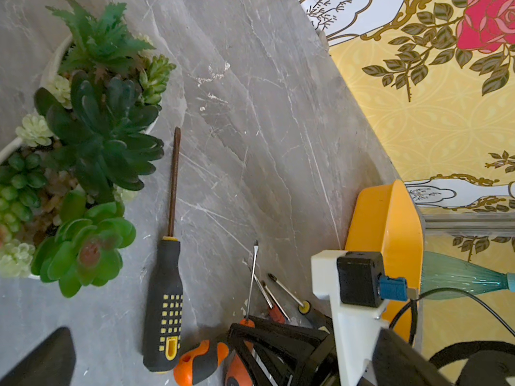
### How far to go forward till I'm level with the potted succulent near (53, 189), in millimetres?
~99 mm

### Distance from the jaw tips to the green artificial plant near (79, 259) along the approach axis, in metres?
~0.074 m

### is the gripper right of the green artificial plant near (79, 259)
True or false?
True

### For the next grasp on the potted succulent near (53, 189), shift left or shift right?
Left

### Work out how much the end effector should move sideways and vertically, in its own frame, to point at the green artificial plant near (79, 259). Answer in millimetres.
Left: 77 mm and down: 36 mm

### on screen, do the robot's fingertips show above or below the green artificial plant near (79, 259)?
Below

